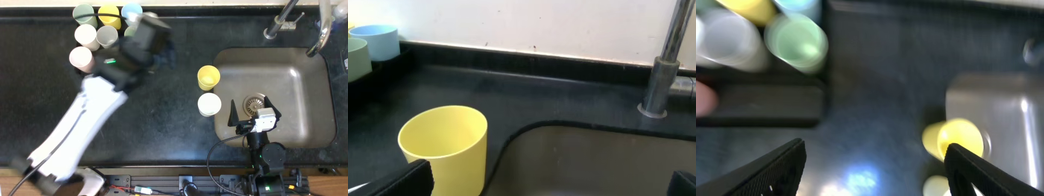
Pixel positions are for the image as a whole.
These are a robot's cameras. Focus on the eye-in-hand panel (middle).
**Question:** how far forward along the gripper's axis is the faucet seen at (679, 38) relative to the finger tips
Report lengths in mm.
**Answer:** 289 mm

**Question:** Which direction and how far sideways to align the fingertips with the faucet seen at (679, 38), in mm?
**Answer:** 185 mm to the right

